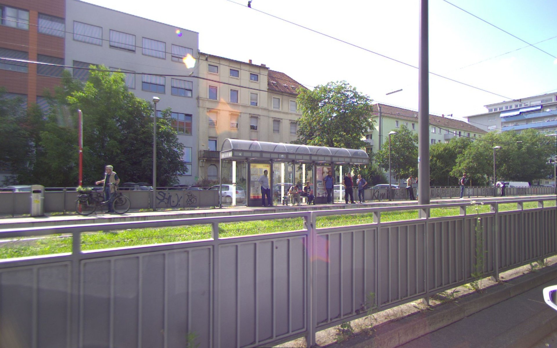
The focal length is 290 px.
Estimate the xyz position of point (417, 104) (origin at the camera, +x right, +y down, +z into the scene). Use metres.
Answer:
(1.48, -0.74, 3.10)

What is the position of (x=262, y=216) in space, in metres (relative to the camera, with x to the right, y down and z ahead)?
(-0.76, 1.62, 11.82)

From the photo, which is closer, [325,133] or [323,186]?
[323,186]

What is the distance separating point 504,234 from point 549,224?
1.55m

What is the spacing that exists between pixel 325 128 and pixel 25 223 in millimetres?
28211

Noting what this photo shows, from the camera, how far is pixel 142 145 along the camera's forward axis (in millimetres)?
21403

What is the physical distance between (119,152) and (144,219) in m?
13.6

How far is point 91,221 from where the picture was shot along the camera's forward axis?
893cm

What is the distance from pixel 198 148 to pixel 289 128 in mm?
15530

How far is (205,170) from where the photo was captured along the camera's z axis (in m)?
38.6

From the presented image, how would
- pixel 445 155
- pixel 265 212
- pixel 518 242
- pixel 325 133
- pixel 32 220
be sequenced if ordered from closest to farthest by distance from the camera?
pixel 518 242, pixel 32 220, pixel 265 212, pixel 325 133, pixel 445 155

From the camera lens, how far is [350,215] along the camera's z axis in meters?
12.3

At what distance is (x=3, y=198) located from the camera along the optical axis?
31.9 ft

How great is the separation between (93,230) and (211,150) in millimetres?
30421

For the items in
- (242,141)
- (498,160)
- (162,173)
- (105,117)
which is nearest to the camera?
(105,117)

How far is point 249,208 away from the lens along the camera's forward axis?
11.7 metres

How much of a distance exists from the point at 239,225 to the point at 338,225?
3.23m

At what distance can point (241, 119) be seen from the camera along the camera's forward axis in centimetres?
4128

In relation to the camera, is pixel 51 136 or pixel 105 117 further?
pixel 105 117

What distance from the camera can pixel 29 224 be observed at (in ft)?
26.8

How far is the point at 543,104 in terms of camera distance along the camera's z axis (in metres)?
78.8

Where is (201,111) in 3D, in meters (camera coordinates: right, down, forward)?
(-10.68, -8.36, 38.33)

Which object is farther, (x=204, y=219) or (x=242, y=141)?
(x=242, y=141)
